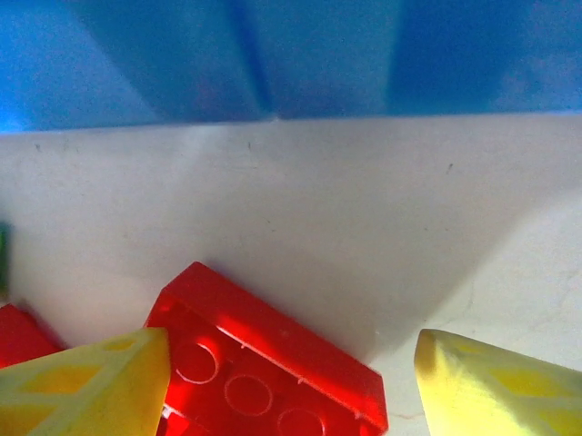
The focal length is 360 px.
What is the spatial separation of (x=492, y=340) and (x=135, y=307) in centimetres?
11.0

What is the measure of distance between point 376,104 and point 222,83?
0.04 m

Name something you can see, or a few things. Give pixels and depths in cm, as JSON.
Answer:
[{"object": "upturned red lego", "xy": [264, 354], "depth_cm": 8.5}]

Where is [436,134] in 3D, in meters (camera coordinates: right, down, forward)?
(0.037, -0.021, 0.090)

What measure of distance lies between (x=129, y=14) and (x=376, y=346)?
113 mm

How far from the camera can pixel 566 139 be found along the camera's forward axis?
86 mm

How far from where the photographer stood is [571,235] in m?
0.09

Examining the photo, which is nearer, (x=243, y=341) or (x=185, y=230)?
(x=243, y=341)

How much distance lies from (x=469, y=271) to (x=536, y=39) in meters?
0.06

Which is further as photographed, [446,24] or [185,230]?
[185,230]

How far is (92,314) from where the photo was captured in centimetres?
11.8

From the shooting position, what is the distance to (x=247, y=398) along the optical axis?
0.09 m

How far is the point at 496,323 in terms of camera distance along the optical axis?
0.10 metres

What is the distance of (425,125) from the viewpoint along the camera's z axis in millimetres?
90

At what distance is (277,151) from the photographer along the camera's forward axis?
0.314 feet

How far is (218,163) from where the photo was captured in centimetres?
9.9

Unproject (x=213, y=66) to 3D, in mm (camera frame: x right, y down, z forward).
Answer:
(-19, -38, 90)
